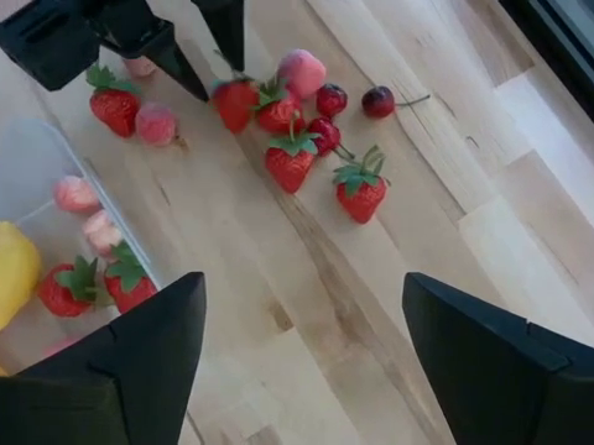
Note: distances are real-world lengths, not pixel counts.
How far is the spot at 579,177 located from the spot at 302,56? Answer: 22.1 centimetres
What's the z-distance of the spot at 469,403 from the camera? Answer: 8.3 centimetres
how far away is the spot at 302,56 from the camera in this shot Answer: 27.7 centimetres
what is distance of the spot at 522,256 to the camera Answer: 28.8 centimetres
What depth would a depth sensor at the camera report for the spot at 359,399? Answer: 26.0 centimetres
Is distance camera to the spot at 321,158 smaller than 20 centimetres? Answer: No
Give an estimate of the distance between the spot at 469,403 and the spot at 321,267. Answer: 19.3 centimetres
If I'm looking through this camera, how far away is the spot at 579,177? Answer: 30.3 centimetres
